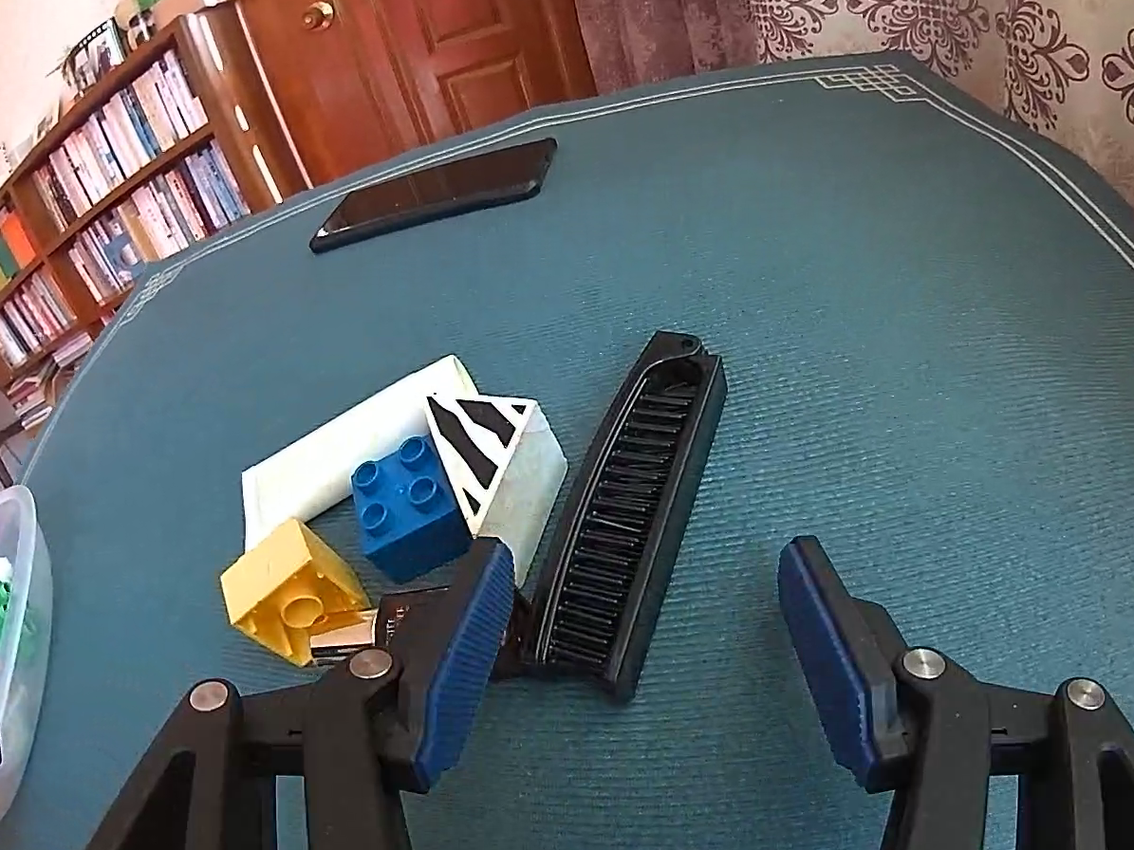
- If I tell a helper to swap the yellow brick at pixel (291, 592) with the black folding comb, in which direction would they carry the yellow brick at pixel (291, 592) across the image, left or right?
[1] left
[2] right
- [2]
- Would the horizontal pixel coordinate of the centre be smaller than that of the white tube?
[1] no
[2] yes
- [1]
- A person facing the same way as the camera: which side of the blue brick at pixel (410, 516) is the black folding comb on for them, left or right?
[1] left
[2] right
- [2]
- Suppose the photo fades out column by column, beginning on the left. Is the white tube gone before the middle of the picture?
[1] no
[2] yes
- [2]
